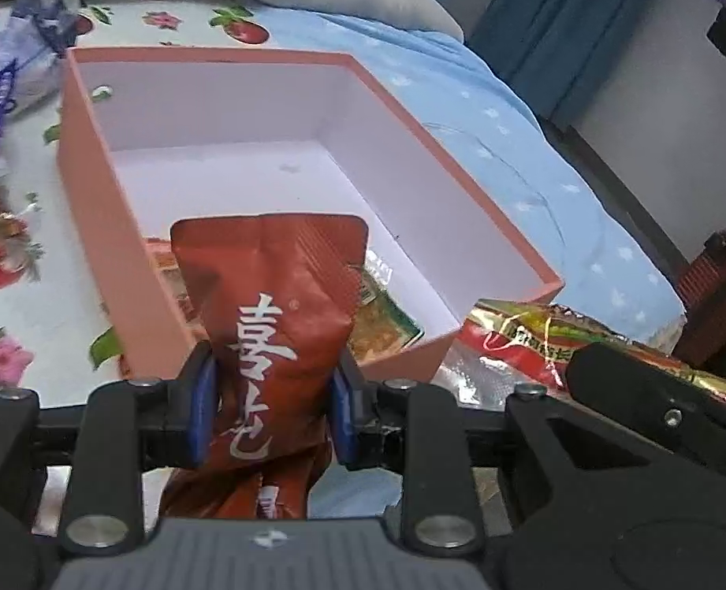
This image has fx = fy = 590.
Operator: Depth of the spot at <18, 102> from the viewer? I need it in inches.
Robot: approximately 19.0 in
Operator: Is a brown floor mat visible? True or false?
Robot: false
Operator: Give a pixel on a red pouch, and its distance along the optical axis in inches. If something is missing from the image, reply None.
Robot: <275, 324>, 5.1 in
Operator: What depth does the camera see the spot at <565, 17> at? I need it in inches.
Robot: approximately 85.5 in
